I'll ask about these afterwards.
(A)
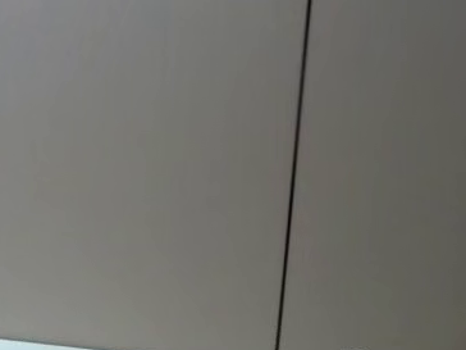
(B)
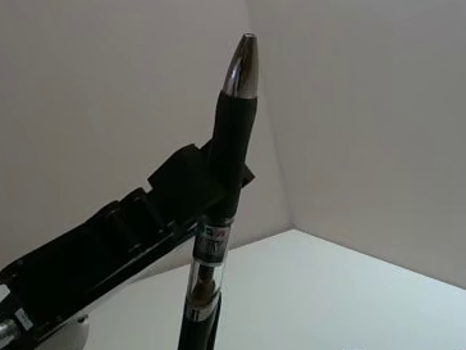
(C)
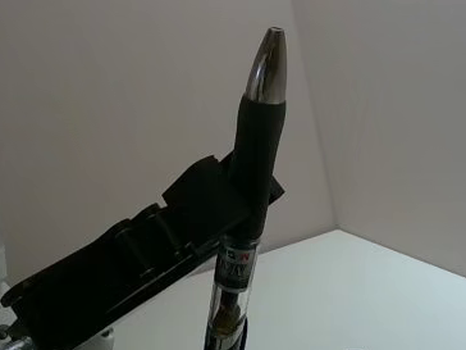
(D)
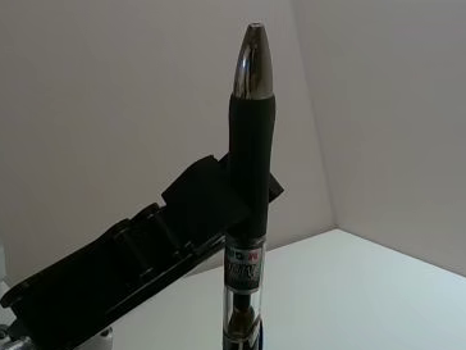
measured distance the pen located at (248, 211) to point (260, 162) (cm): 1.5
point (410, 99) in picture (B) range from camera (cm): 58.0
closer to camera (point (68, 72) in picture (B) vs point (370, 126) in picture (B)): point (370, 126) in picture (B)
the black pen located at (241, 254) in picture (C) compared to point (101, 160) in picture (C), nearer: black pen located at (241, 254) in picture (C)
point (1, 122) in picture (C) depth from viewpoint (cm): 72.2
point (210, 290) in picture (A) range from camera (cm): 51.9
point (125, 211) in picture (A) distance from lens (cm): 51.2
